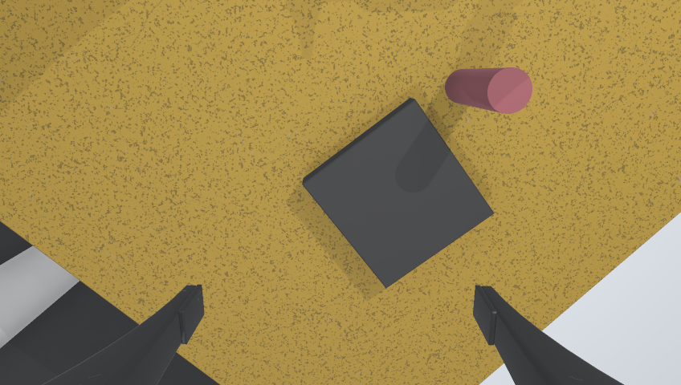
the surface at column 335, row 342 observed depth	0.36m
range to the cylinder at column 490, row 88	0.23m
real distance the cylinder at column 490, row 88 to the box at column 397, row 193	0.10m
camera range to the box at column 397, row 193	0.31m
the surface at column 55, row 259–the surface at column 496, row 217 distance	0.33m
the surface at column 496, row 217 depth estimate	0.34m
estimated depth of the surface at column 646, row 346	1.29m
